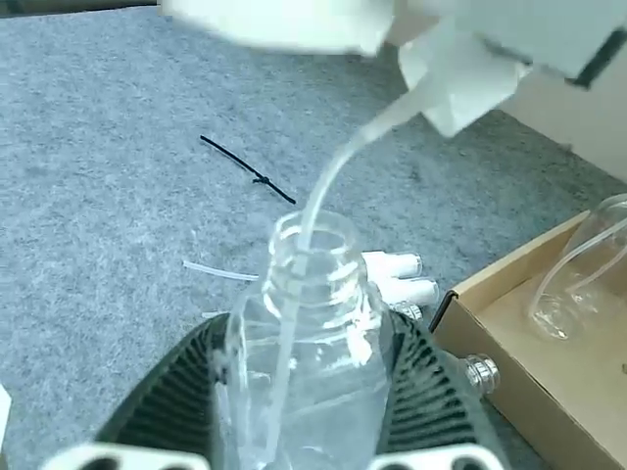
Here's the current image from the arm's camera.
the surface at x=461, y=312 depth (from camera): 9.0 inches
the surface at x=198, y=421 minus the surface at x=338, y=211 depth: -9.4 inches
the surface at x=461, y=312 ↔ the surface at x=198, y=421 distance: 6.7 inches
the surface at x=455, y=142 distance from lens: 16.8 inches
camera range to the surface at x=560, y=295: 11.7 inches
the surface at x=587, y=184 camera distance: 16.1 inches
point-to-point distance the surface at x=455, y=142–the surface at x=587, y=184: 4.9 inches
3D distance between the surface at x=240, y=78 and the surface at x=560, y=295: 14.0 inches
